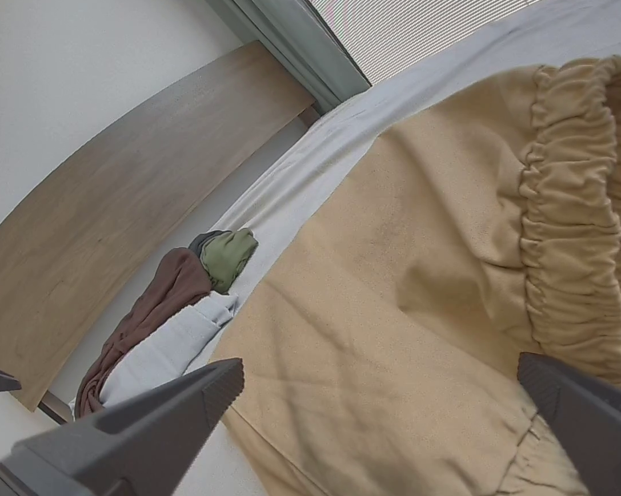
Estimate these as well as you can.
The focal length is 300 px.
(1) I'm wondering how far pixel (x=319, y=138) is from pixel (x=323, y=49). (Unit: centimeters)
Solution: 47.2 centimeters or so.
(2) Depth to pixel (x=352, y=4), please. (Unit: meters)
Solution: The camera is 0.909 meters from pixel (x=352, y=4).
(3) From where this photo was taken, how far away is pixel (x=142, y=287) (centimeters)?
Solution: Roughly 87.3 centimeters.
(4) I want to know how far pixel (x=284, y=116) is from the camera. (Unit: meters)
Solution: Somewhere near 1.161 meters.
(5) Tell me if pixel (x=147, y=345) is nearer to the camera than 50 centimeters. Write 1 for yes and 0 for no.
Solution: 1
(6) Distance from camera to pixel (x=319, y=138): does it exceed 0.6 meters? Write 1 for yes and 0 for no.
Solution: 1
